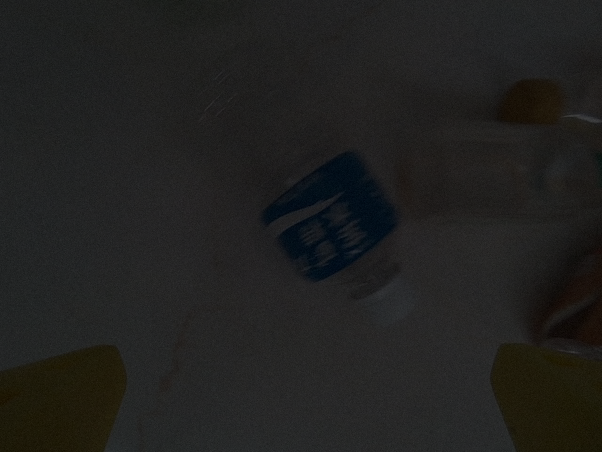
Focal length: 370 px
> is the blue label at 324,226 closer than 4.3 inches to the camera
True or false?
False
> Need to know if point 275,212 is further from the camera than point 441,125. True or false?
False
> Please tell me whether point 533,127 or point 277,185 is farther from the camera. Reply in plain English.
That would be point 533,127.
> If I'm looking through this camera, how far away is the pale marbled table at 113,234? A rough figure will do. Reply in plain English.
The camera is 8 inches from the pale marbled table at 113,234.
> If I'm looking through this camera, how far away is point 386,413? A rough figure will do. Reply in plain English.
About 9 inches.
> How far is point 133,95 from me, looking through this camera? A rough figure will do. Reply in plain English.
Depth: 9 inches.
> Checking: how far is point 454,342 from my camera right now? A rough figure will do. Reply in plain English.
Close to 10 inches.
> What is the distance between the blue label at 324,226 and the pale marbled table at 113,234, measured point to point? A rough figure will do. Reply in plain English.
Around 5 inches, point to point.
